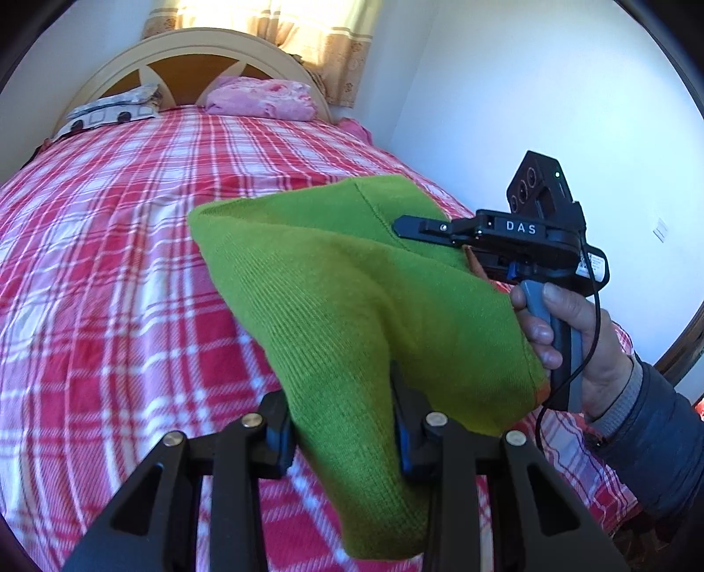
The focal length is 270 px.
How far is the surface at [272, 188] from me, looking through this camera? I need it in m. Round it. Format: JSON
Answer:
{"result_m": 0.41}
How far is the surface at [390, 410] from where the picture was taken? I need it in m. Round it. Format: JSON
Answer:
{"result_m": 0.09}
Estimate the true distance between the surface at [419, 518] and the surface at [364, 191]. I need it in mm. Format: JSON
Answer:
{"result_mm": 234}
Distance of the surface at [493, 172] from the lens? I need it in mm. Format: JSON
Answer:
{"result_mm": 1309}
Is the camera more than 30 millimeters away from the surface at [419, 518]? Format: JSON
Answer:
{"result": true}
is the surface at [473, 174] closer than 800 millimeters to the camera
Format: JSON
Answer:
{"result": false}
